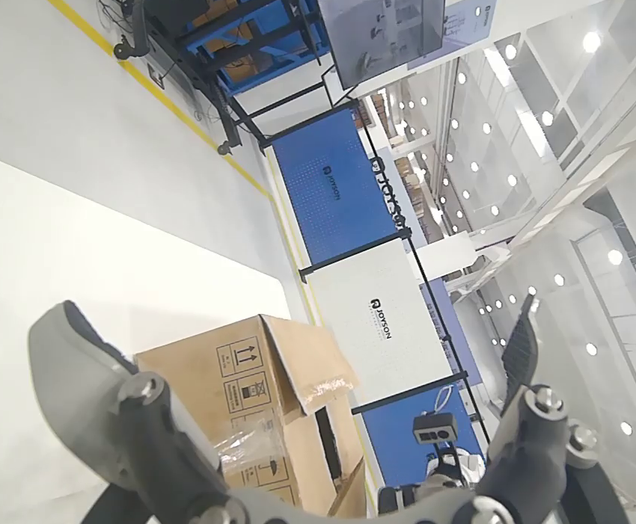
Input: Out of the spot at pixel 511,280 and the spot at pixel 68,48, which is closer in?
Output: Depth-wise, of the spot at pixel 511,280 and the spot at pixel 68,48, the nearer is the spot at pixel 68,48.
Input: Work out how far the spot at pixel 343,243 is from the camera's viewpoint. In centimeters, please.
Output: Relative to the camera, the spot at pixel 343,243 sits at a depth of 342 centimetres.
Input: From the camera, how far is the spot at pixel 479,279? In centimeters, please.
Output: From where the picture was taken, the spot at pixel 479,279 is about 661 centimetres away.
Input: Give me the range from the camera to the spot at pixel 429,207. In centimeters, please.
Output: Looking through the camera, the spot at pixel 429,207 is about 658 centimetres away.
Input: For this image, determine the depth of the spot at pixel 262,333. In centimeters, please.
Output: Measured from the camera, the spot at pixel 262,333 is 38 centimetres away.
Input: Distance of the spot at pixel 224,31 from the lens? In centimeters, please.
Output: The camera sees the spot at pixel 224,31 at a depth of 243 centimetres.
